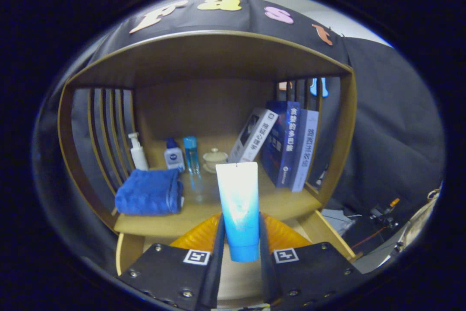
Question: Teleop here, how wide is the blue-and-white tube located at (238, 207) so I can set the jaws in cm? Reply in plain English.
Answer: The true width of the blue-and-white tube located at (238, 207) is 3.4 cm.

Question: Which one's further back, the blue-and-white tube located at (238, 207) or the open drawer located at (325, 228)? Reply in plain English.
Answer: Of the two, the blue-and-white tube located at (238, 207) and the open drawer located at (325, 228), the farther is the open drawer.

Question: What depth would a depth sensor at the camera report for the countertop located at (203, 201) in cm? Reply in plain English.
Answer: The countertop located at (203, 201) has a depth from the camera of 33.9 cm.

